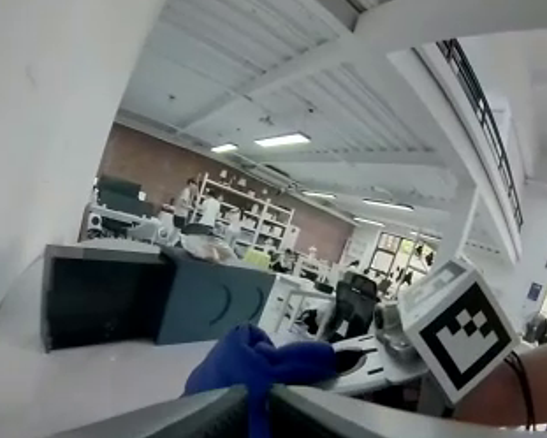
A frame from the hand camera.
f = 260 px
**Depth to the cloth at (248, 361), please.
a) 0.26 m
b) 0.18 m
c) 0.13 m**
b

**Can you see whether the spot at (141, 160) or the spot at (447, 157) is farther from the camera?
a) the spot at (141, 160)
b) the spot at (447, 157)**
a

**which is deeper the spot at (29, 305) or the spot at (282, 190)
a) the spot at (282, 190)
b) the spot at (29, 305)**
a

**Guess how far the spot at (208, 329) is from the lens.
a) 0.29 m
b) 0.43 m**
b

